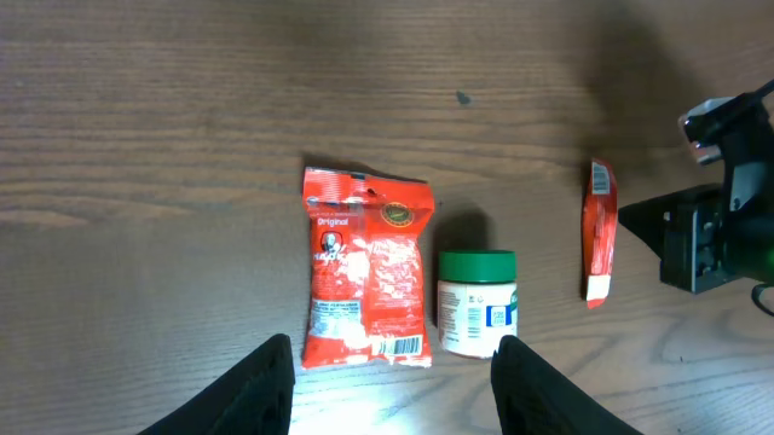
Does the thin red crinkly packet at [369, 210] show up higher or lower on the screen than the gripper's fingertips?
higher
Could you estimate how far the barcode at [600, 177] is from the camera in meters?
0.404 meters
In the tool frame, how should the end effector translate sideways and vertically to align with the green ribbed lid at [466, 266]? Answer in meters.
0.062 meters right; 0.102 meters down
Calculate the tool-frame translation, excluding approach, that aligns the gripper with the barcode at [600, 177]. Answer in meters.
0.217 meters right; 0.068 meters down
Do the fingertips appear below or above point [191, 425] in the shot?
above
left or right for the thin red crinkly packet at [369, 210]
left
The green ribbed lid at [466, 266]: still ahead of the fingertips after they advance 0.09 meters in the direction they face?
yes
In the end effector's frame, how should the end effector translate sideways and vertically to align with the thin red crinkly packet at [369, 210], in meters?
0.017 meters left; 0.067 meters down
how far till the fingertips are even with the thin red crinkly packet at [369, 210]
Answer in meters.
0.226 meters
